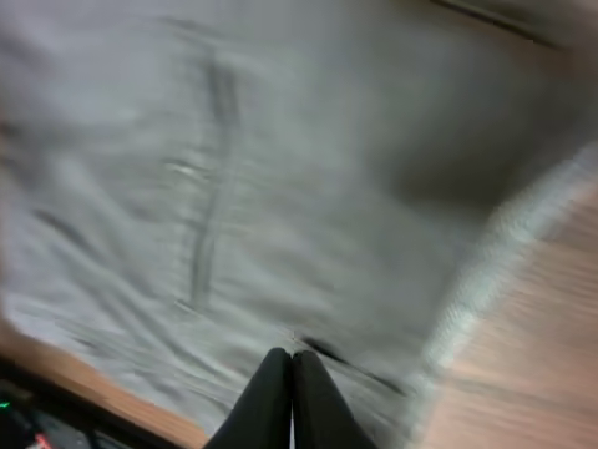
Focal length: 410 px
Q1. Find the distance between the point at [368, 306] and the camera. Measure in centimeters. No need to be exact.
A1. Maybe 20cm.

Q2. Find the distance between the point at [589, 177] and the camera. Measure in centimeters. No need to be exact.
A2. Maybe 14cm.

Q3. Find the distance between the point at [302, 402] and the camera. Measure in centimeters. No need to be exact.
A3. Maybe 7cm.

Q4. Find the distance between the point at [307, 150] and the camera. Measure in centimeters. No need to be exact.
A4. Maybe 18cm.

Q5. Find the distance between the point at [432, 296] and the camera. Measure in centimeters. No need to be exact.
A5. Maybe 18cm.

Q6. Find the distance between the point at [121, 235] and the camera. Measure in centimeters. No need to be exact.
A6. Maybe 25cm.

